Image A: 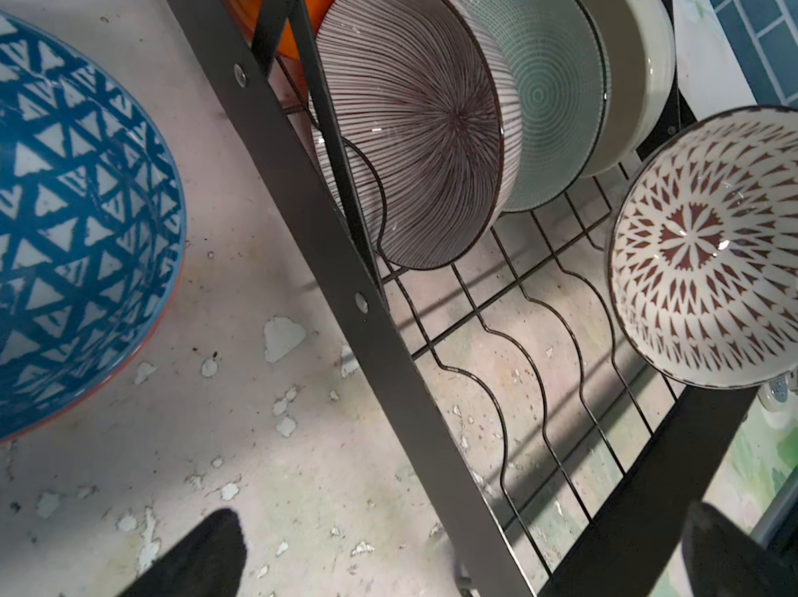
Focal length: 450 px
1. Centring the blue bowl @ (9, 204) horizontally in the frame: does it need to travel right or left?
right
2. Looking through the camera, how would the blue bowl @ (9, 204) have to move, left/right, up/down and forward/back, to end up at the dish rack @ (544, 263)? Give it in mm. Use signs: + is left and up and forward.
[-210, -20, 128]
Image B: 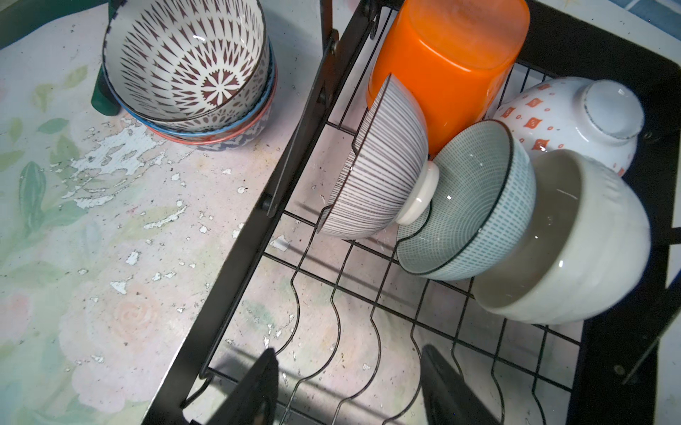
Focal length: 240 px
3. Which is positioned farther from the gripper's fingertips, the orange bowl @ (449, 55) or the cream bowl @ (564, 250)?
orange bowl
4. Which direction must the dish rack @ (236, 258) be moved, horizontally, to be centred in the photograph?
right
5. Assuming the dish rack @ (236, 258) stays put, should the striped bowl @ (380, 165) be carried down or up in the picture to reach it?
down
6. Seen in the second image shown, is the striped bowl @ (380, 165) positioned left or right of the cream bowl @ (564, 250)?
left
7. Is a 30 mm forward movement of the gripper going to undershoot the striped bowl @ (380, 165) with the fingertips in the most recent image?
yes
